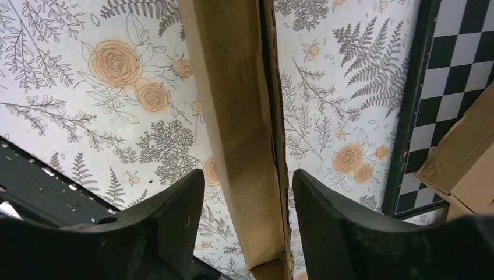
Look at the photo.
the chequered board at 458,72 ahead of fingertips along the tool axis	18 cm
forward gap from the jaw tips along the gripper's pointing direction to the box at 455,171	9 cm
